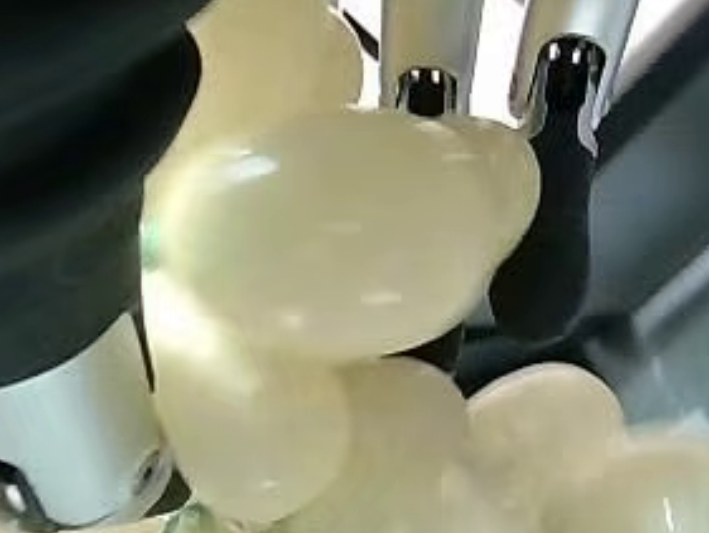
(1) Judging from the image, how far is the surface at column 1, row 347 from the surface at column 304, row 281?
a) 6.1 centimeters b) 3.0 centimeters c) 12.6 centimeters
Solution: b
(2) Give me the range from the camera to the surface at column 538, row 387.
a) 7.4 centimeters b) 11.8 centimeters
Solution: b
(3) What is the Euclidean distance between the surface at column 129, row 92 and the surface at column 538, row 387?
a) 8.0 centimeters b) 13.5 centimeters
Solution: a
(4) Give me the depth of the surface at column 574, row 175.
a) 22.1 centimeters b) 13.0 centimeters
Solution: b
